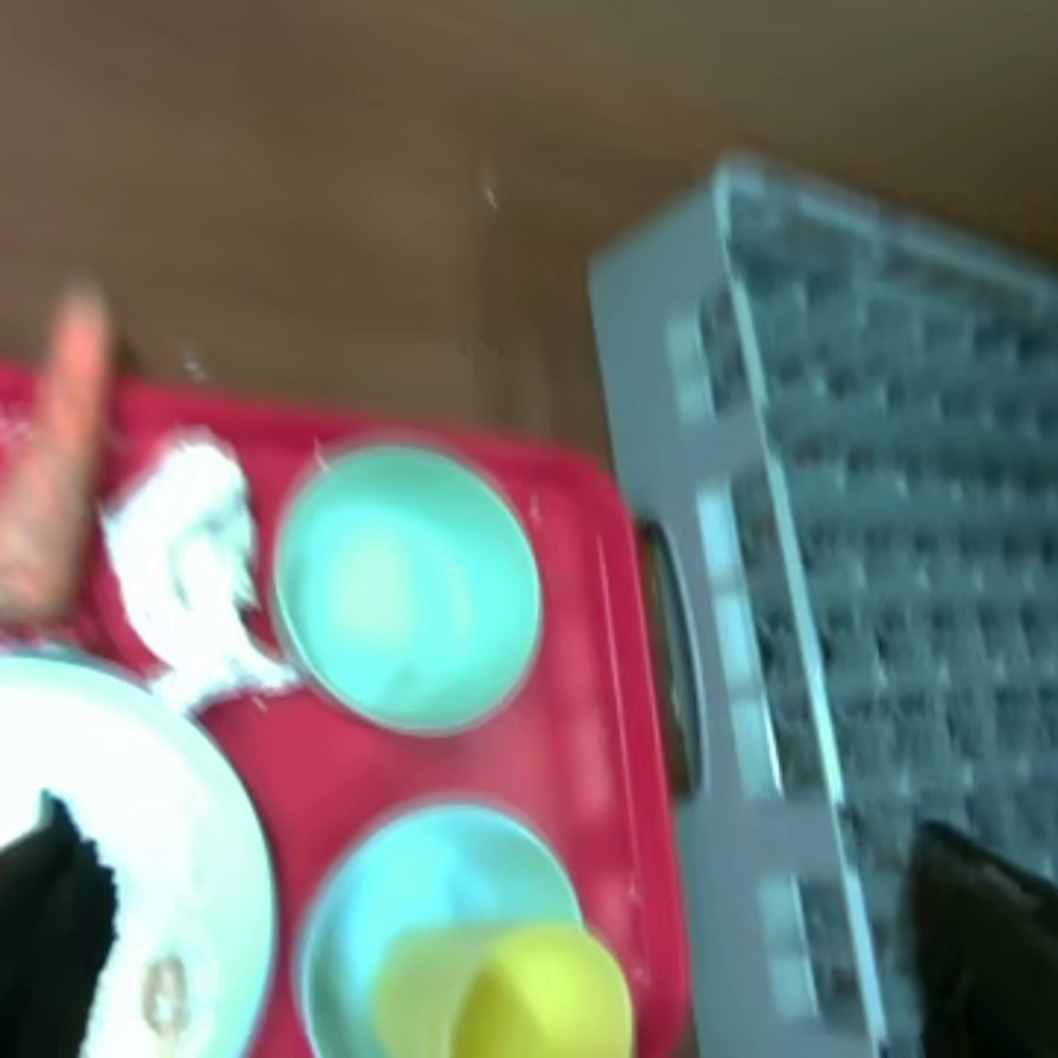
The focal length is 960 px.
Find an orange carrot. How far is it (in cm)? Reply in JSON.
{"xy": [22, 553], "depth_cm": 32.4}
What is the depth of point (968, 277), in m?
0.62
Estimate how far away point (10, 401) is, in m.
0.36
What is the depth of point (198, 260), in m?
0.43
